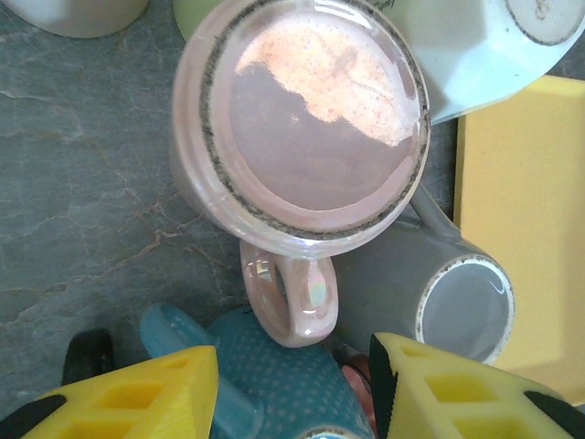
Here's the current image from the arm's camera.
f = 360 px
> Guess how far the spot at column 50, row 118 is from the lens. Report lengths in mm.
Approx. 181 millimeters
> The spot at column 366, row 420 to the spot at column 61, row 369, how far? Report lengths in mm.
Approx. 159 millimeters
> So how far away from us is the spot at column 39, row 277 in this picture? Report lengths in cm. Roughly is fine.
Approx. 18 centimeters
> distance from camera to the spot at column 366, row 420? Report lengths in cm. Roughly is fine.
Approx. 15 centimeters
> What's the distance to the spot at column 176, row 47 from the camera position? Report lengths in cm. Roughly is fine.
Approx. 20 centimeters
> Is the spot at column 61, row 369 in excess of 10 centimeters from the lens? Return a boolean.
True
